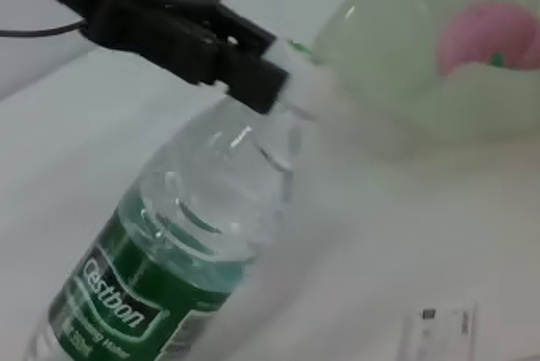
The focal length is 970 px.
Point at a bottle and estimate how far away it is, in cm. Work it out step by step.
Location: (186, 231)
Endpoints: (113, 216), (226, 298)
Size in the image = √((226 − 113)² + (298 − 216)²) = 140 px
Physical size ≈ 5.5 cm
Depth = focal length × physical size ÷ size in the image = 970 × 5.5 ÷ 140 = 38.1 cm
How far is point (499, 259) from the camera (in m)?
0.43
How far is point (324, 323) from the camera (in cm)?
43.4
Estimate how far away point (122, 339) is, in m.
0.38
